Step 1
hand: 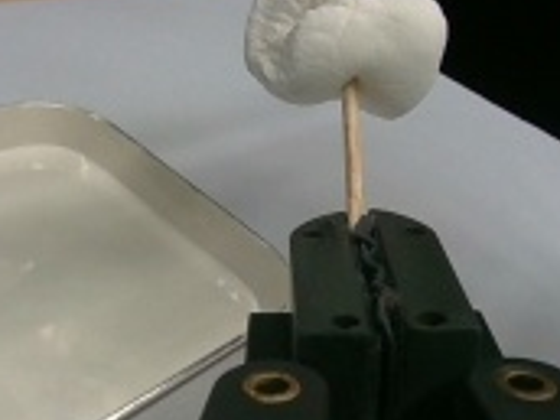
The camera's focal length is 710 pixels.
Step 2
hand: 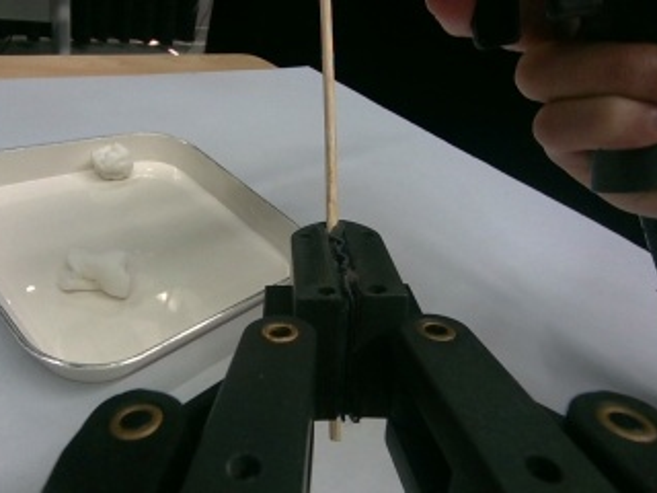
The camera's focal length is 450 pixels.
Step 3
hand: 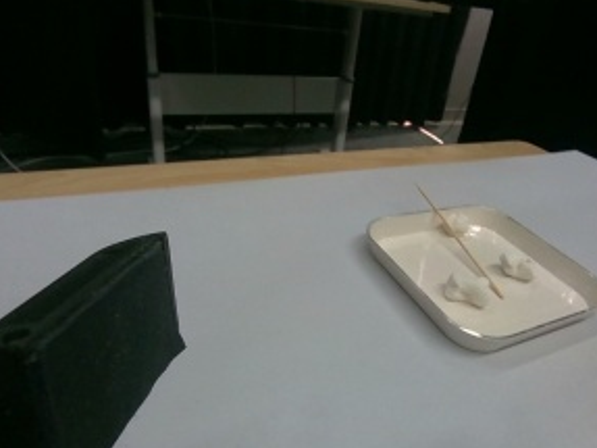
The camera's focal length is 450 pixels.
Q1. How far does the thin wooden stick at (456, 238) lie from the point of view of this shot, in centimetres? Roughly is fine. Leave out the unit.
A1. 39

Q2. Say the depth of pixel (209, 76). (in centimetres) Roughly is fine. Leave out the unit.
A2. 173

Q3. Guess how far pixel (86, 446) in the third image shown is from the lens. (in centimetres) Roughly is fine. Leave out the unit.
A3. 7

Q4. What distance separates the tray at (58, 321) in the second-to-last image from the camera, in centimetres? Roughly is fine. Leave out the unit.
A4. 17

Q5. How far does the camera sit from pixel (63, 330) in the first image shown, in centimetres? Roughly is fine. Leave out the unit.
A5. 23

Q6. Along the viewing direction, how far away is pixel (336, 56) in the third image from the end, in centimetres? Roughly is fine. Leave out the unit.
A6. 10

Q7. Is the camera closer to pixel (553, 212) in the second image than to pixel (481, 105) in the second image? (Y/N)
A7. Y.

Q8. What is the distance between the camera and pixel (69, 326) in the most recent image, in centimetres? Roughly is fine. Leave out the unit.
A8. 6

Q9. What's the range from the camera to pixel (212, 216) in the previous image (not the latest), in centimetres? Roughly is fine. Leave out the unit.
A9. 26

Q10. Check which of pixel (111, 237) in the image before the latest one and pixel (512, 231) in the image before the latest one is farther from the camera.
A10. pixel (512, 231) in the image before the latest one

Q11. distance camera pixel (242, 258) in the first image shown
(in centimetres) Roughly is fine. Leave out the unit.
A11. 28

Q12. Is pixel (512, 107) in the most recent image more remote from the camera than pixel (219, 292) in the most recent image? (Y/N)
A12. Y.

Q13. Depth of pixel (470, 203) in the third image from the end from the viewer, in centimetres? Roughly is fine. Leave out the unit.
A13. 40

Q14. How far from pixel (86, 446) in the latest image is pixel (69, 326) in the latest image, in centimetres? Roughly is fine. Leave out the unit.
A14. 2

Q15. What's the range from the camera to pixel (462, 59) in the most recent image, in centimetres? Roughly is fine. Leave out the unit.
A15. 259

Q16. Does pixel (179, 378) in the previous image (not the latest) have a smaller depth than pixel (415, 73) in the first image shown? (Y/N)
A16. N.

